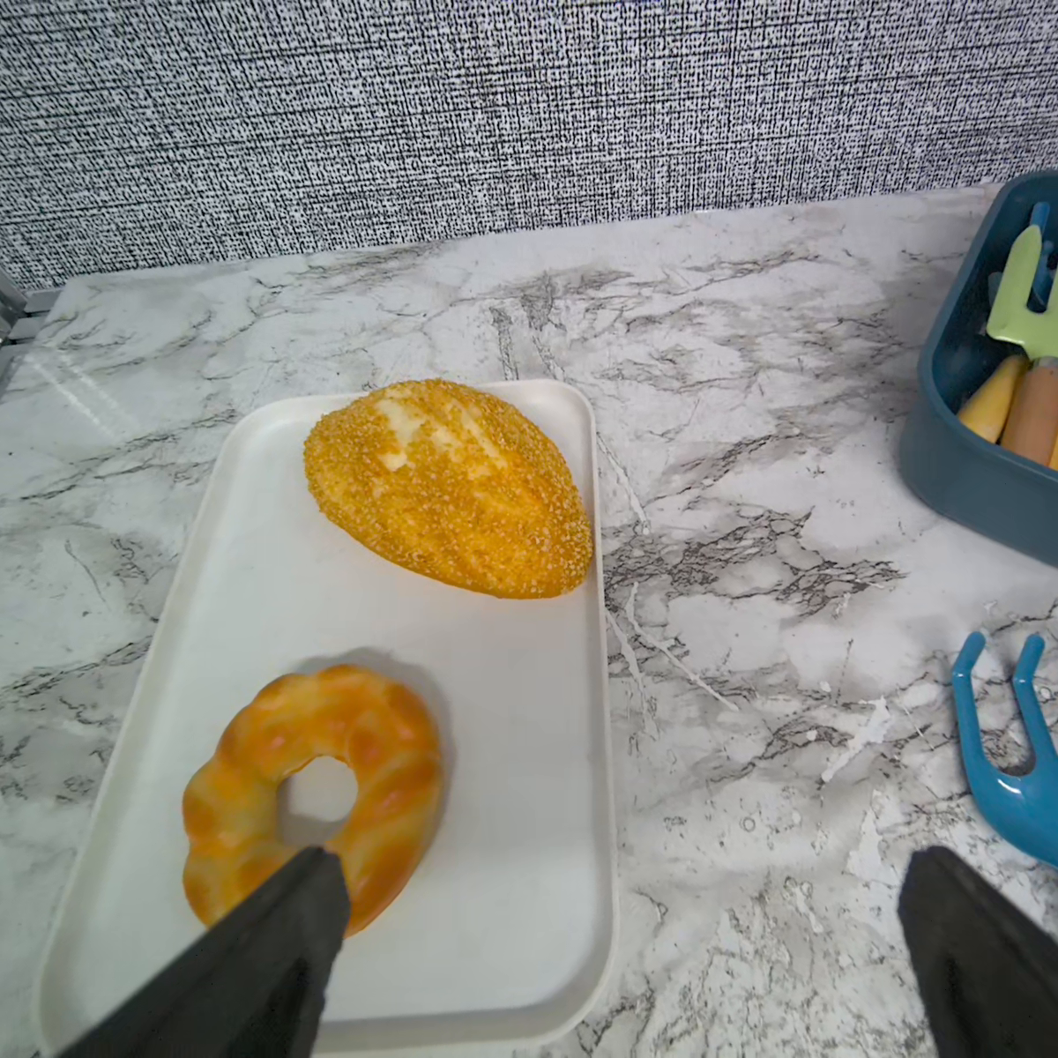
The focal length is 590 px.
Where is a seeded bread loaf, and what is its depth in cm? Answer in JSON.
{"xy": [446, 489], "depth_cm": 27.1}
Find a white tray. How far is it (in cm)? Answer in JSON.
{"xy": [525, 824], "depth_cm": 24.8}
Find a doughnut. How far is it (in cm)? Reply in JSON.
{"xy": [314, 787], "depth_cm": 25.5}
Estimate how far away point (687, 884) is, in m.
0.238
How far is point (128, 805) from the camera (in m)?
0.256
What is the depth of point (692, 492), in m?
0.331
